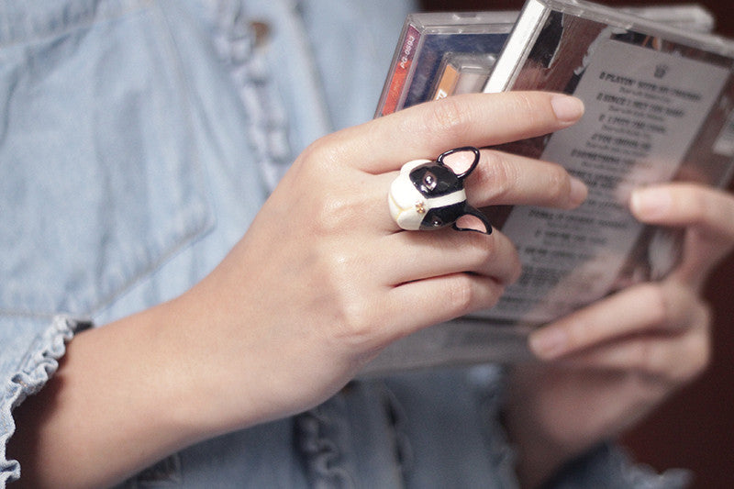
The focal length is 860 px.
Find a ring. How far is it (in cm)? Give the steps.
Location: (435, 194)
Edges: (388, 195), (465, 194)
Span in the image = √((465 - 388)² + (195 - 194)²) = 77 px
Real span ≈ 2.6 cm
Distance from the camera = focal length · real span / span in the image = 860 · 2.6 / 77 = 29.0 cm
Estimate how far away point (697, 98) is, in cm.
37.6
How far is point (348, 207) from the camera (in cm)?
30.3
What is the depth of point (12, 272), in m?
0.347
